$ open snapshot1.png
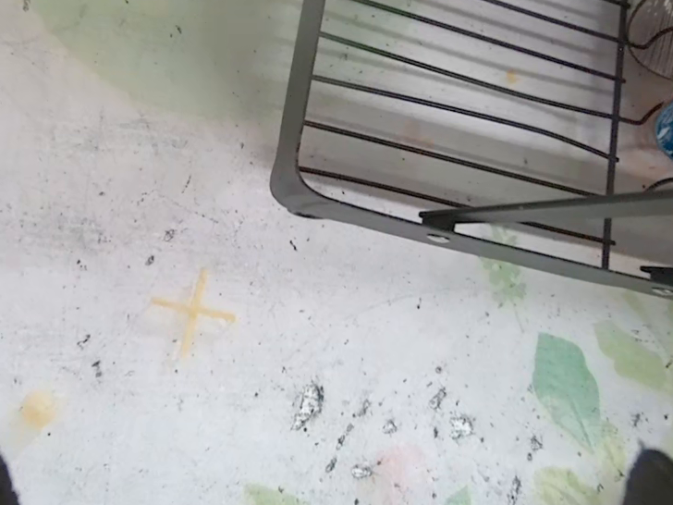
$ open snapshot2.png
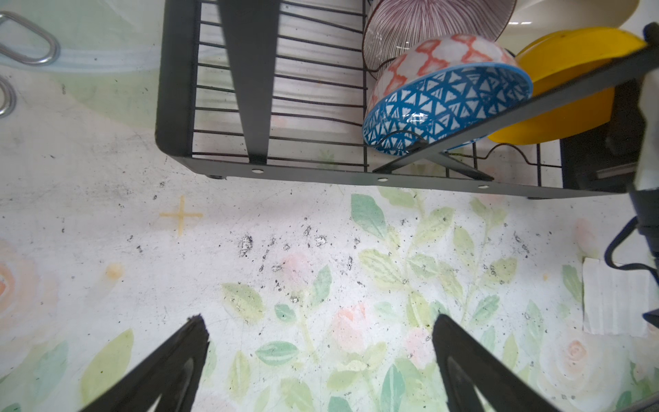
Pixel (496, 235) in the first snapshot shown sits 11.5 inches from the camera.
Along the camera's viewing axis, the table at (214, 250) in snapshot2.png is 8.0 inches out.
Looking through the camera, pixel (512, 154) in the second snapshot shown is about 11.3 inches away.
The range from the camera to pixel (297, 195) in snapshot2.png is 8.8 inches.
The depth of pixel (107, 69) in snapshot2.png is 7.7 inches.
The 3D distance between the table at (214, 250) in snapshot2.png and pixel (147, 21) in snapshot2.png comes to 7.8 inches.
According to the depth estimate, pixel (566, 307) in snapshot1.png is 11.9 inches from the camera.
